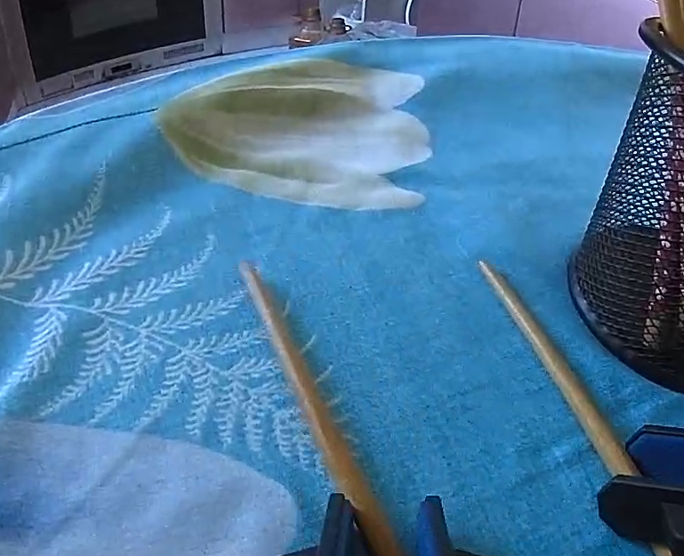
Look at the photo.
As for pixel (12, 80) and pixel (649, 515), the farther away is pixel (12, 80).
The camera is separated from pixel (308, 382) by 15.0 cm.
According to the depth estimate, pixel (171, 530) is 11.7 cm from the camera.
